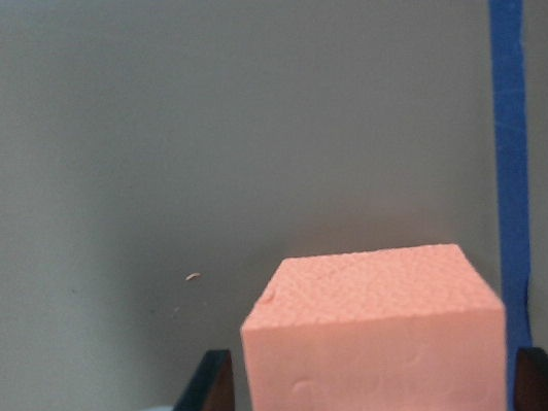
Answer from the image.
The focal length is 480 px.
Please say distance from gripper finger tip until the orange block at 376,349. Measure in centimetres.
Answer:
approx. 5.3 cm
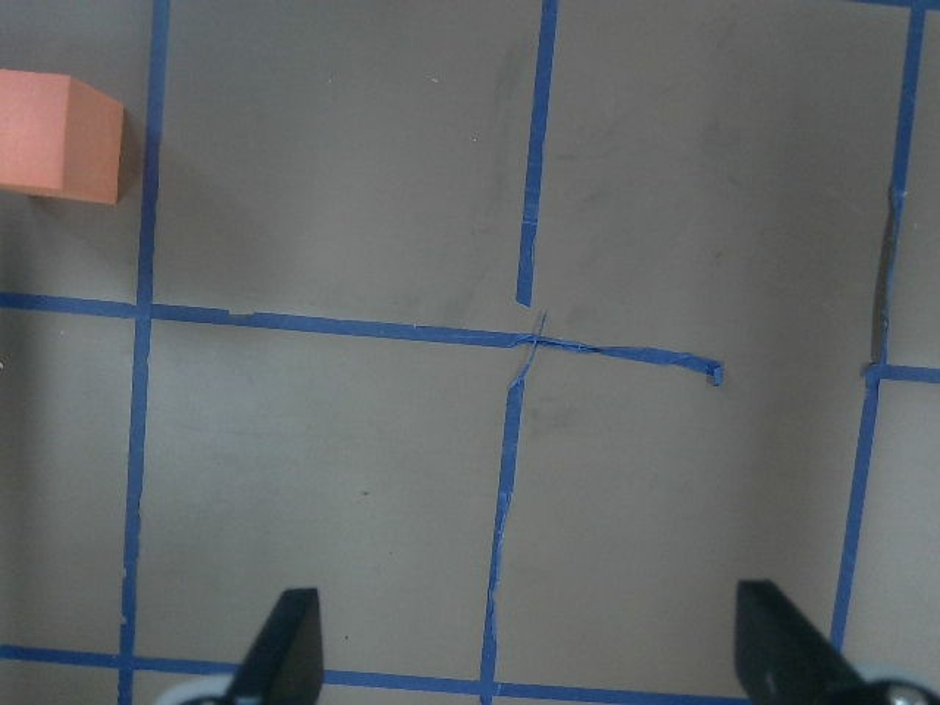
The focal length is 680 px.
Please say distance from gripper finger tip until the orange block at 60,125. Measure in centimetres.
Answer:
approx. 36.8 cm
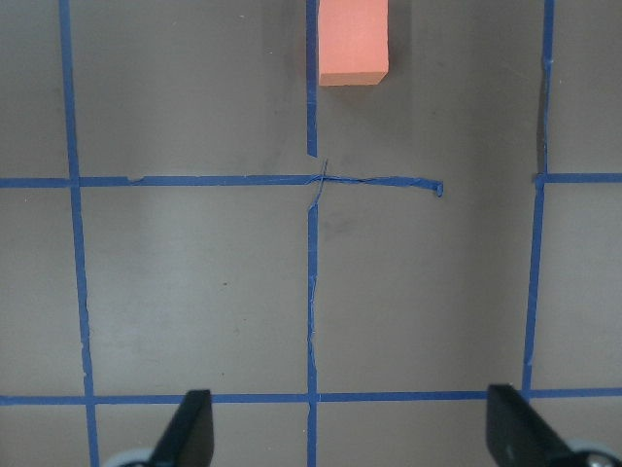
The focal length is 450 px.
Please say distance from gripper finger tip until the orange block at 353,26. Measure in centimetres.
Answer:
approx. 33.5 cm
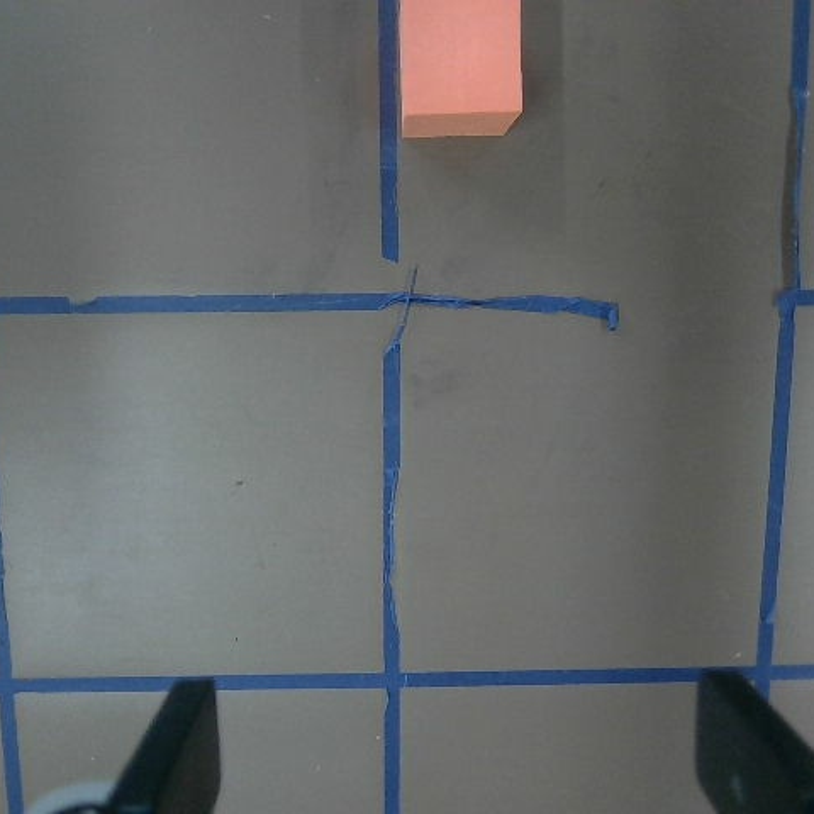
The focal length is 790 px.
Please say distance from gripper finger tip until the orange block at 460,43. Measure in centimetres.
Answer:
approx. 33.7 cm
